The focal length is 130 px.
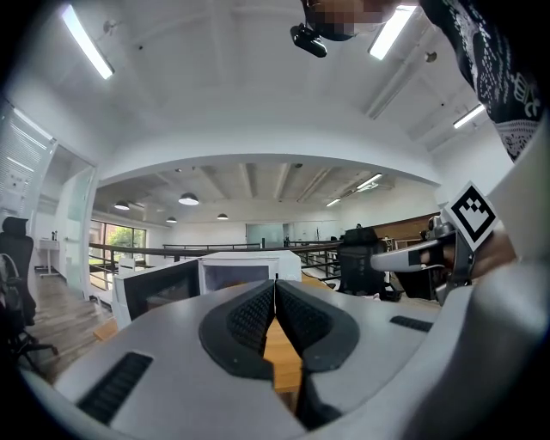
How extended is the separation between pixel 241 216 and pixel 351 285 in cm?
440.3

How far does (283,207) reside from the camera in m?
5.186

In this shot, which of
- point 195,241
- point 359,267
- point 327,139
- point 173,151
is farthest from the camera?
point 195,241

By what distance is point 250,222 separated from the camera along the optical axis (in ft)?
16.172

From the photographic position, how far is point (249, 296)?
0.250ft

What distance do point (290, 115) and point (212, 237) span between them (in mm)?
4586

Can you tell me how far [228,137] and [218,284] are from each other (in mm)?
1700

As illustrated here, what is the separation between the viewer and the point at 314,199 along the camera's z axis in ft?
17.111

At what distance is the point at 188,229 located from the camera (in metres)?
4.543

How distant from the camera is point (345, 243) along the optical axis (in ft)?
4.082

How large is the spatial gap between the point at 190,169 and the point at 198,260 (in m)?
4.057

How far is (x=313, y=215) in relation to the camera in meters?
5.154

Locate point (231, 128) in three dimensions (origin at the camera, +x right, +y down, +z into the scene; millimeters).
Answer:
(-585, -1235, 1529)

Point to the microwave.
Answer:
(249, 265)

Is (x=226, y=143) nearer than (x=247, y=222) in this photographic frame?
Yes

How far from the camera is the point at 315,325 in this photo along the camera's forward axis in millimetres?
60

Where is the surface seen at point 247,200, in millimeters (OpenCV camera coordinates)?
(-1044, -691, 5073)

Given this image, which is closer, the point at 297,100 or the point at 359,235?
the point at 359,235
